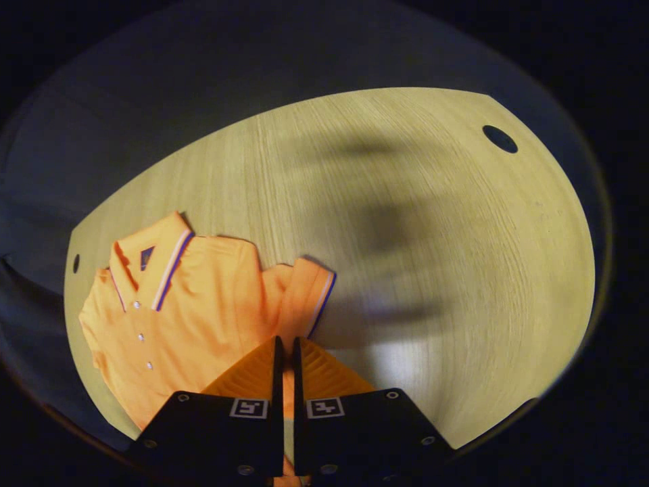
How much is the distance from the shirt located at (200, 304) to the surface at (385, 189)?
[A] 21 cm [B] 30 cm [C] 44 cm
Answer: [A]
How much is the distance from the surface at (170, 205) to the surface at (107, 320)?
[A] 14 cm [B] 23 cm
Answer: [B]
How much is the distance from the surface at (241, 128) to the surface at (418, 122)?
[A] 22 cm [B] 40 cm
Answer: [A]
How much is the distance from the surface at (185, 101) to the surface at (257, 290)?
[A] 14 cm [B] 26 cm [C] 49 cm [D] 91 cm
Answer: [B]
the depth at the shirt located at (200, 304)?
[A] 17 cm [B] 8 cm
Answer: [A]
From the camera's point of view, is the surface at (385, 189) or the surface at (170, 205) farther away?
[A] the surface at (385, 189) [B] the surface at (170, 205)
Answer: [B]
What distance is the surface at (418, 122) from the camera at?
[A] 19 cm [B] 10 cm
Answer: [A]
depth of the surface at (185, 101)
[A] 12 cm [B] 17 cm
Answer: [B]
